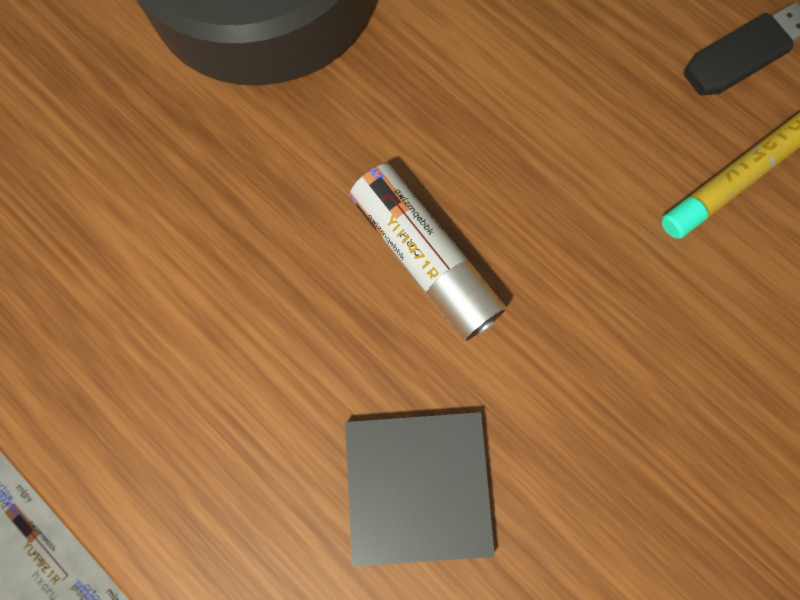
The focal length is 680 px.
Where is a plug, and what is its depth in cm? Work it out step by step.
Position in the image: (744, 51)
Opposite edges: (735, 30), (758, 69)
Size in the image = √((758 - 735)² + (69 - 30)²) = 45 px
Real size ≈ 1.7 cm
Distance = focal length × real size / size in the image = 680 × 1.7 / 45 = 25.7 cm
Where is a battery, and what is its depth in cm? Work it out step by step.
Position in the image: (427, 252)
Opposite edges: (363, 175), (488, 328)
Size in the image = √((488 - 363)² + (328 - 175)²) = 198 px
Real size ≈ 6.7 cm
Distance = focal length × real size / size in the image = 680 × 6.7 / 198 = 23.0 cm
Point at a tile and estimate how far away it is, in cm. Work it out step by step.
Position in the image: (418, 490)
Opposite edges: (413, 417), (423, 561)
Size in the image = √((423 - 413)² + (561 - 417)²) = 144 px
Real size ≈ 4.5 cm
Distance = focal length × real size / size in the image = 680 × 4.5 / 144 = 21.2 cm
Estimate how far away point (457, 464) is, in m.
0.22
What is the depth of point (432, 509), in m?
0.22
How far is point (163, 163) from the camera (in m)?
0.25
